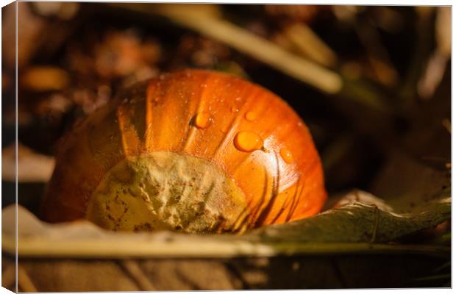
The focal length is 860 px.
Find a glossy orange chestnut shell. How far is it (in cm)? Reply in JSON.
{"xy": [196, 134], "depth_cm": 8.2}
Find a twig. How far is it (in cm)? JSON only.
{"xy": [246, 43], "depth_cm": 12.8}
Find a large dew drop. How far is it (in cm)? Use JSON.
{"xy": [248, 141], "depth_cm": 8.3}
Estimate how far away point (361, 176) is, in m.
0.120
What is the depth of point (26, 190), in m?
0.106
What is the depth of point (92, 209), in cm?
8.2
